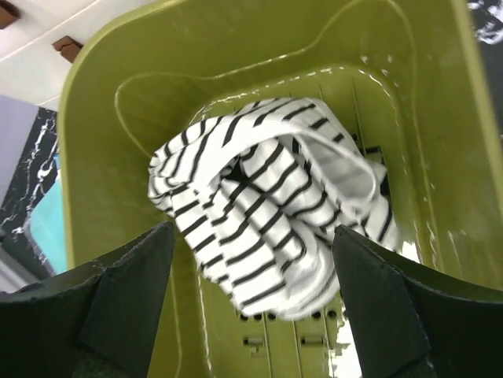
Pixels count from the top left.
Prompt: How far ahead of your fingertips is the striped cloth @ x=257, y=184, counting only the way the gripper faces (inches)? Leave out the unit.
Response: 3.4

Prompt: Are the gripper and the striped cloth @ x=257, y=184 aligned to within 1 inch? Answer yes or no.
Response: no

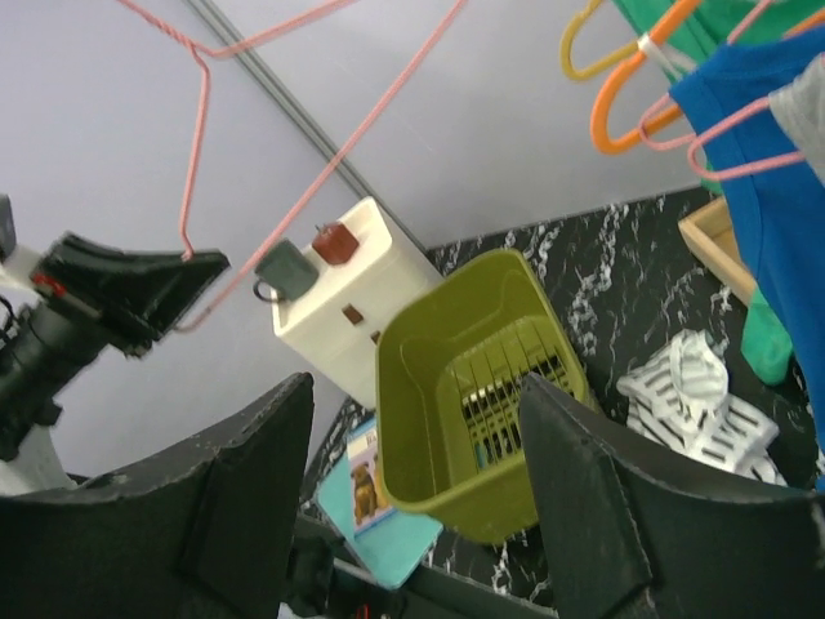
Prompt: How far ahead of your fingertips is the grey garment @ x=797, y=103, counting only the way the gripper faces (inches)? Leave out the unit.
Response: 7.0

